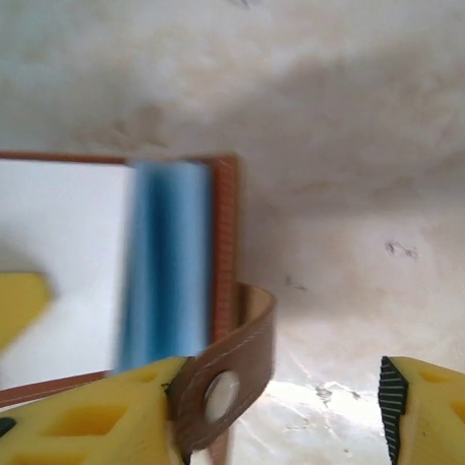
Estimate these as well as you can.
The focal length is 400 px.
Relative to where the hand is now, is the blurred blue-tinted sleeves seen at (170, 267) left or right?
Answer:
With respect to the fingers, the blurred blue-tinted sleeves seen at (170, 267) is located on the left.
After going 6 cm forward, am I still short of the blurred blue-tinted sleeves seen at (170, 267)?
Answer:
no
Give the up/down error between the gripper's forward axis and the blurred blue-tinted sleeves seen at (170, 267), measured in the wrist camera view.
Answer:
In the eye-in-hand camera, the up/down gap between the gripper's aim and the blurred blue-tinted sleeves seen at (170, 267) is 0.2 cm up.
